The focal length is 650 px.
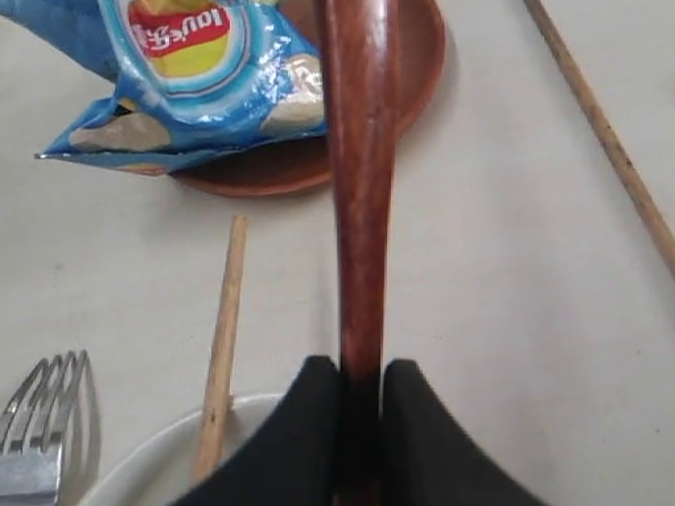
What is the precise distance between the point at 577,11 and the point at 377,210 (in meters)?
0.25

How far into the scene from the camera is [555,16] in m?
0.30

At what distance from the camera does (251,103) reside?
240mm

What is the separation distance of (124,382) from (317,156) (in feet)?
0.38

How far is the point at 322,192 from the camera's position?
0.28m

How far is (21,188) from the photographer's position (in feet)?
1.01

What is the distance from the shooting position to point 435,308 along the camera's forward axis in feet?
0.79

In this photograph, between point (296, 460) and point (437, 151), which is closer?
point (296, 460)

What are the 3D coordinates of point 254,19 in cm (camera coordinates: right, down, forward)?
(-3.2, -8.9, 24.8)

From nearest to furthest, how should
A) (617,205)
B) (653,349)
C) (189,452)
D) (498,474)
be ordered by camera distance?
(498,474) < (189,452) < (653,349) < (617,205)

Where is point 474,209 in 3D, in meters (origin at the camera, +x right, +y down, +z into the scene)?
(0.055, -0.017, 0.258)

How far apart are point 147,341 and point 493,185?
0.15 m

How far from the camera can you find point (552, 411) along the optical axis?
0.710 feet

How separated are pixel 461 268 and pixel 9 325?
184mm

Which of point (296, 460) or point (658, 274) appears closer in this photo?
point (296, 460)

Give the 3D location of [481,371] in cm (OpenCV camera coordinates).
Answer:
(5.0, 4.1, 22.7)

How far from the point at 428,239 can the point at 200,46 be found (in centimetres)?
11.3

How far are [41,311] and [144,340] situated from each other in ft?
0.16

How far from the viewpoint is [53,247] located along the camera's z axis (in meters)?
0.29

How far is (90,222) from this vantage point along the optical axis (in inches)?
11.39

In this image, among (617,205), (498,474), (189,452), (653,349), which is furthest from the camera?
(617,205)

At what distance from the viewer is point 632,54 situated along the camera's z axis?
0.922ft

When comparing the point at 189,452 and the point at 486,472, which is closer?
the point at 486,472
